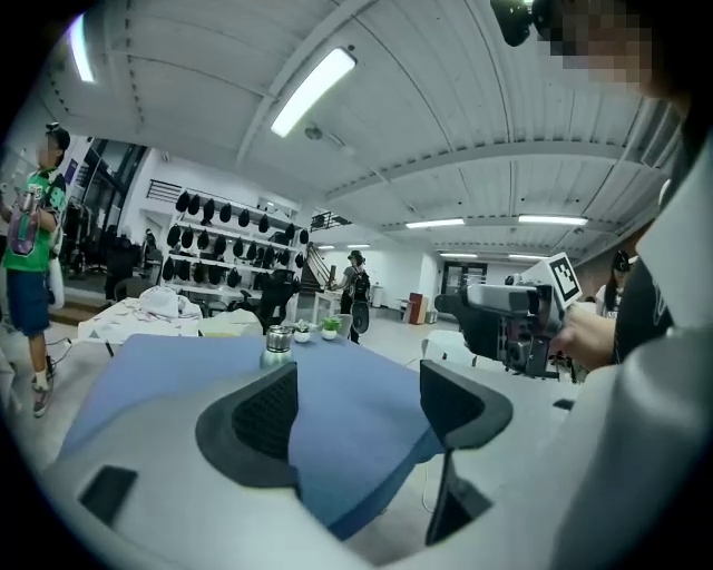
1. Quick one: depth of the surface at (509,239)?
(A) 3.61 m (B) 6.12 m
(A)
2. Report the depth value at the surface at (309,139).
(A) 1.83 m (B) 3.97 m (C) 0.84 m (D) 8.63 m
(A)
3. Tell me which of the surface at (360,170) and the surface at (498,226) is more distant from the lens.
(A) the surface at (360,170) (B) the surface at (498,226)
(B)
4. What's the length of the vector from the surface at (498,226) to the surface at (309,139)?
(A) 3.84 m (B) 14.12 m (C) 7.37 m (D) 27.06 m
(A)
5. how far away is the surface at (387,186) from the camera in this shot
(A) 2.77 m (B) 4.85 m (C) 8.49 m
(A)
